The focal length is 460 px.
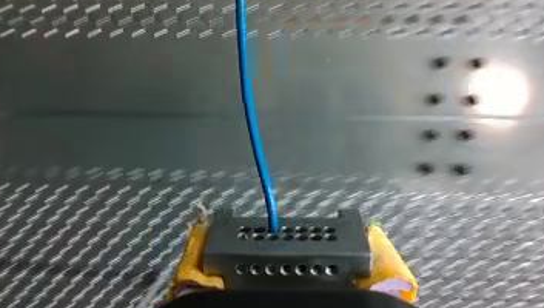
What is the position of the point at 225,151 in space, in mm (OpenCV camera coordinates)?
(-42, -2, 426)

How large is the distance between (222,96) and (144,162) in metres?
0.097

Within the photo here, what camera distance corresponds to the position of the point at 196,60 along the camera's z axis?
0.414 metres

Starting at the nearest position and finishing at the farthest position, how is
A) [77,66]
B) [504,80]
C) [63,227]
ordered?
[504,80]
[77,66]
[63,227]

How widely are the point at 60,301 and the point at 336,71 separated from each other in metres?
0.353

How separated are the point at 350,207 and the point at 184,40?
210 millimetres

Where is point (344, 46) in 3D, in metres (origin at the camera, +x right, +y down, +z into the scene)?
(0.062, -0.091, 0.401)

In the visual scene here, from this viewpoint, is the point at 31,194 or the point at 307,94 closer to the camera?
the point at 307,94

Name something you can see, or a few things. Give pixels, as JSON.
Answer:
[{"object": "grey connector", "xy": [285, 247]}, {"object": "blue cable", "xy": [253, 125]}]

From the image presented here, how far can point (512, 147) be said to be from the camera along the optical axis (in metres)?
0.404

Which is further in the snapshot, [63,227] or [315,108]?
[63,227]

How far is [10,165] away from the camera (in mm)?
446

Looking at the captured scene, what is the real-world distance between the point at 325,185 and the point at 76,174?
235mm

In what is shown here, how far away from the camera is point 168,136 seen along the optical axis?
0.428 meters

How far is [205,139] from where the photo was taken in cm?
42.6

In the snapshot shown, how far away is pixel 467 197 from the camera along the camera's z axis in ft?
1.362

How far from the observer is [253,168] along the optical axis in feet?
1.400

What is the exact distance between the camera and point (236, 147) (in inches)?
16.70
